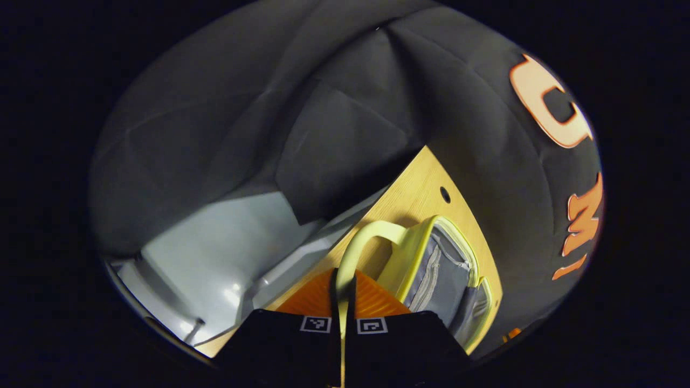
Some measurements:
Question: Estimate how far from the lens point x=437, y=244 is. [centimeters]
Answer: 27.7 centimeters

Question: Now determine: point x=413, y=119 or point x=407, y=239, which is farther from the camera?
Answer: point x=413, y=119

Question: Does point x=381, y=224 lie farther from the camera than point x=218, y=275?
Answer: no

